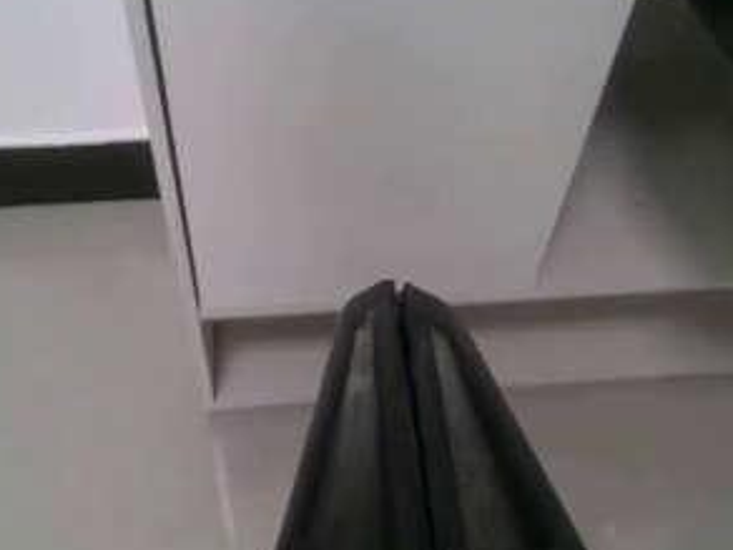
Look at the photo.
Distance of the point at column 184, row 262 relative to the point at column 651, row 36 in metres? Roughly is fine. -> 0.43
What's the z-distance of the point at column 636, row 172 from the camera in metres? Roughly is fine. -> 0.62
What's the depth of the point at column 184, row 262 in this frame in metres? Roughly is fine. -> 0.48
